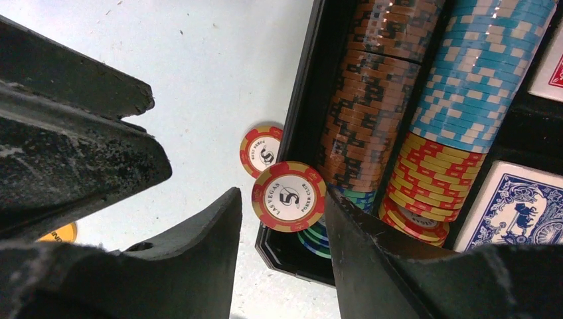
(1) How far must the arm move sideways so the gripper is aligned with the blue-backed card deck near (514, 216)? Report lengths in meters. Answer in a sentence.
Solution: The arm's lateral step to align the jaws with the blue-backed card deck near (514, 216) is 0.128 meters right.
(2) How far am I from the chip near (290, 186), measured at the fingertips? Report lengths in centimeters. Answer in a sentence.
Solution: The chip near (290, 186) sits 0.7 centimeters from the gripper's fingertips.
